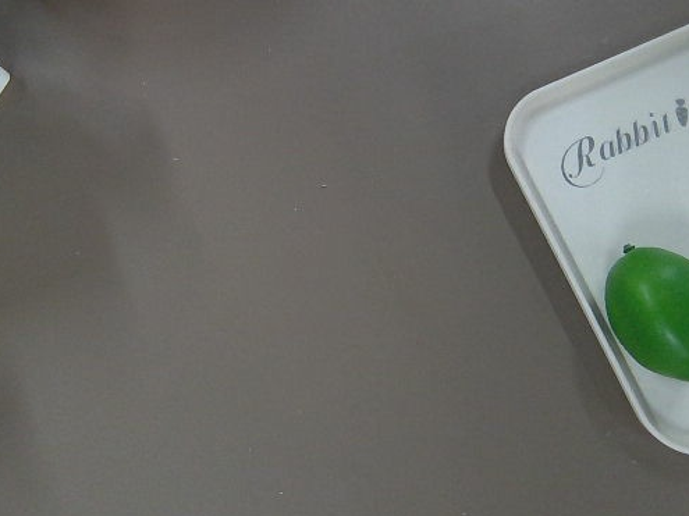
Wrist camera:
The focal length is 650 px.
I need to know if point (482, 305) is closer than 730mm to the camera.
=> yes
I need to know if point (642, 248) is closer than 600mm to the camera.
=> yes
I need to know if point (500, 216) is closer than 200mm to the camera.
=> no
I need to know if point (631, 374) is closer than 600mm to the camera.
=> yes
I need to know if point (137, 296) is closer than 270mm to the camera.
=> no
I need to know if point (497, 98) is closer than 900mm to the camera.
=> yes
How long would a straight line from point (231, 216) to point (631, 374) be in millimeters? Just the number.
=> 240
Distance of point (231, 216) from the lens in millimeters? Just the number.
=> 375
